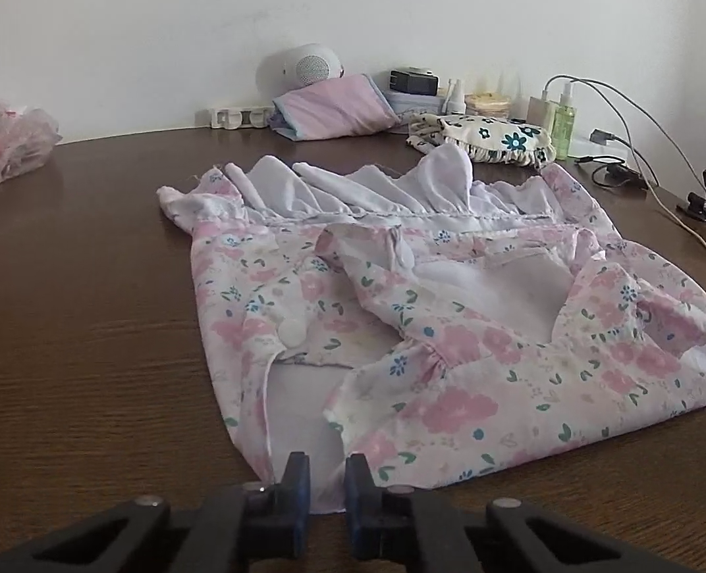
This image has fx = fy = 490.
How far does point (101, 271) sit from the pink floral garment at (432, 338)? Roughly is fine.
0.22m
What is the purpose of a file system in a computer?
A file system organizes how data is stored on and retrieved from a storage device.
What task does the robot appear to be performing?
The robot appears to be handling or folding a garment on a table.
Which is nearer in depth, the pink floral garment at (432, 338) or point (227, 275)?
the pink floral garment at (432, 338)
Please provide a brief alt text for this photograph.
Robot gripper facing a floral garment on a table
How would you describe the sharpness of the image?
Slightly soft and grainy
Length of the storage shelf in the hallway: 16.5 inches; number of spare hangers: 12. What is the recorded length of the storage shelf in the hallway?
The recorded length of the storage shelf is 16.5 inches.
